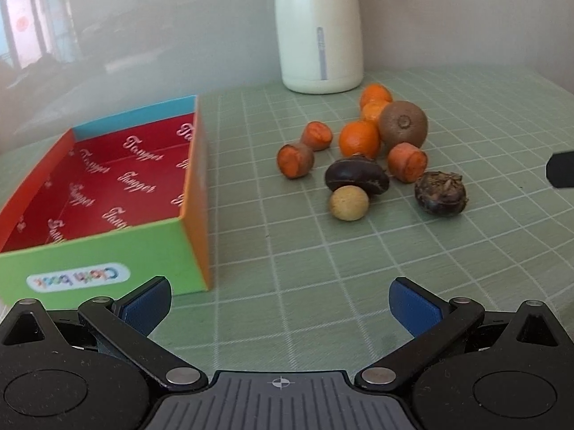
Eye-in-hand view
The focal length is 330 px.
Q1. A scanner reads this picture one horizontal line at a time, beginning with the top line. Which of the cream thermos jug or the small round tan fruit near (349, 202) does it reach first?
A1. The cream thermos jug

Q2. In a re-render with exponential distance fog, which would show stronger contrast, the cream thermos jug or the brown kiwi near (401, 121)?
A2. The brown kiwi

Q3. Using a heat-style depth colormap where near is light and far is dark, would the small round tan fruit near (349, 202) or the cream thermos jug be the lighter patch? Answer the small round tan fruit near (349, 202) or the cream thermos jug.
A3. The small round tan fruit

